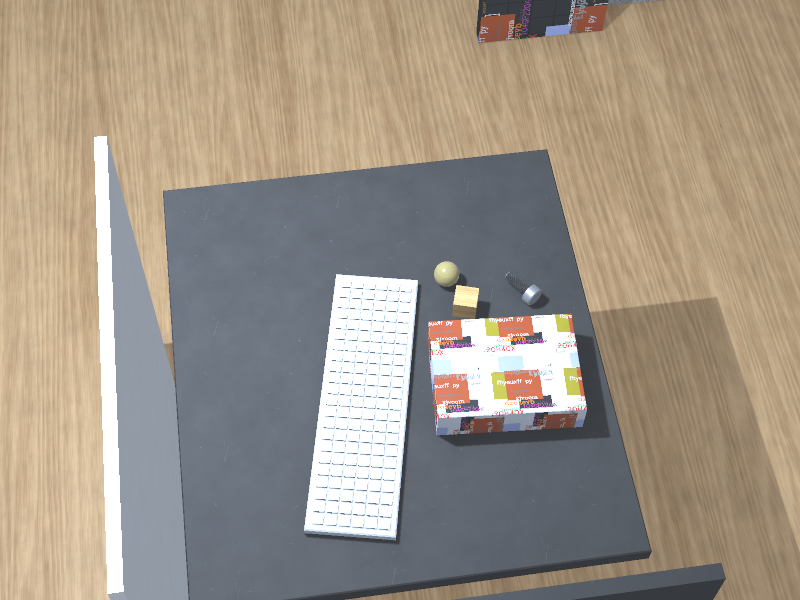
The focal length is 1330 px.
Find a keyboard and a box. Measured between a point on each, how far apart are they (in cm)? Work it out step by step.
Keyboard: at (363, 409), depth ≈ 198.2 cm
Box: at (505, 374), depth ≈ 196.8 cm
Gap in the image plane ≈ 21.6 cm
Depth gap = 198.2 - 196.8 = 1.4 cm
Straight-line distance = √(gap in the image plane² + depth gap²) = √(21.6² + 1.4²) = 21.6 cm
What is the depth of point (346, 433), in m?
1.960
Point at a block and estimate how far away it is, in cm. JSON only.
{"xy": [465, 302], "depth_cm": 205.8}
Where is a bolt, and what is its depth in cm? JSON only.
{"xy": [524, 288], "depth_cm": 209.1}
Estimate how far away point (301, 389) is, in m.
2.015
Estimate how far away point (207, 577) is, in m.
1.855
